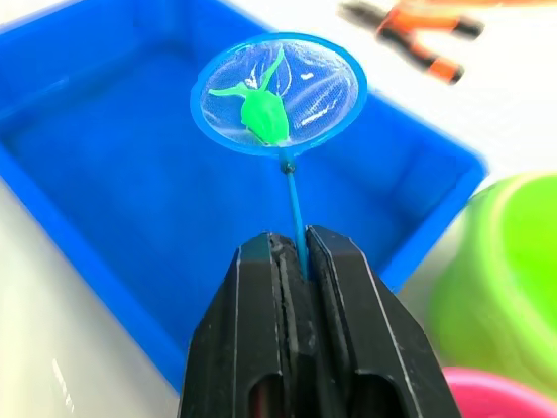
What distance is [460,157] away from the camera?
0.217 meters

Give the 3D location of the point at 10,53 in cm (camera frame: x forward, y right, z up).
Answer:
(25.9, -18.5, 10.8)

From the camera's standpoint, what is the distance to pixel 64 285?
0.772 ft

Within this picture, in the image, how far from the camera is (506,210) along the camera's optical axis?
18.2 centimetres

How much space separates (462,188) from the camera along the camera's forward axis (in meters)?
0.208

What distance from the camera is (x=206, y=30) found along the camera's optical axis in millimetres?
316

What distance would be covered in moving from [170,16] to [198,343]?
0.330 meters

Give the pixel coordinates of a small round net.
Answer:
[277, 91]

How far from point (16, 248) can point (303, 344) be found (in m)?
0.252

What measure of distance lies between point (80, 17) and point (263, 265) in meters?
0.298

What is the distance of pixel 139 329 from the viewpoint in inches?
6.33

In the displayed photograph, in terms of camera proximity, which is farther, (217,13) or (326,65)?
(217,13)

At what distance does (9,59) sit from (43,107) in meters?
0.042

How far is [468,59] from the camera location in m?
0.400

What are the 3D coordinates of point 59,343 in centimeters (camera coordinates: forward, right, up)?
(21.8, -12.5, -7.7)

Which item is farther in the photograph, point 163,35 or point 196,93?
point 163,35

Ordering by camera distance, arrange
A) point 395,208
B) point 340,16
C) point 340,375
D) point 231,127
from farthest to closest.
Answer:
point 340,16 → point 395,208 → point 231,127 → point 340,375

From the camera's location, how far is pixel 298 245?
0.305 ft
